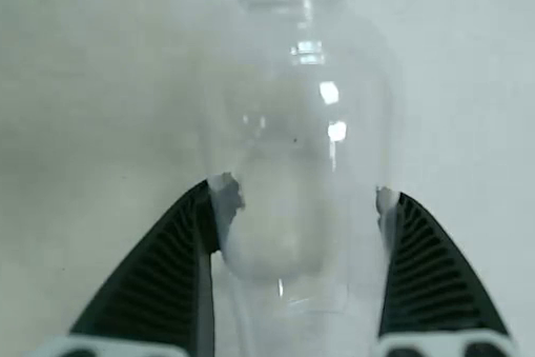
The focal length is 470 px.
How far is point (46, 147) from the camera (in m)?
0.131
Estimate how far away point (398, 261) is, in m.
0.102
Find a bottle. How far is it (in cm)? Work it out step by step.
Location: (296, 138)
Edges: (206, 162), (391, 162)
Span in the image = 391 - 206 = 185 px
Physical span ≈ 5.7 cm
Depth = focal length × physical span / span in the image = 470 × 5.7 / 185 = 14.5 cm
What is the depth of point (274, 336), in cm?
16.3
